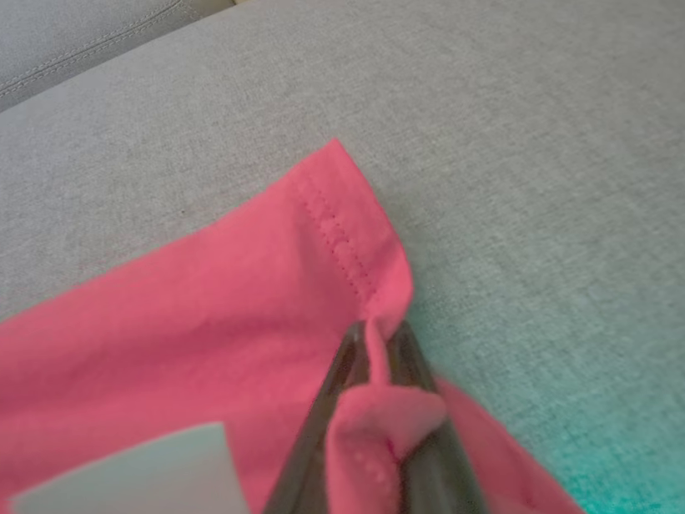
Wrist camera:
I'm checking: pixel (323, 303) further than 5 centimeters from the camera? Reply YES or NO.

YES

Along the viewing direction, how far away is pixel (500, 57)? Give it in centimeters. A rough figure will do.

~16 centimeters

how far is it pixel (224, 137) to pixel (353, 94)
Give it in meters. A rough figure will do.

~0.05 meters

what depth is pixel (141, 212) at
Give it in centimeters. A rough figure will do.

~15 centimeters

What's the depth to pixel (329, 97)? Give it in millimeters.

~167 millimeters

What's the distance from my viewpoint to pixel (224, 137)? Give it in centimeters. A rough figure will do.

~17 centimeters

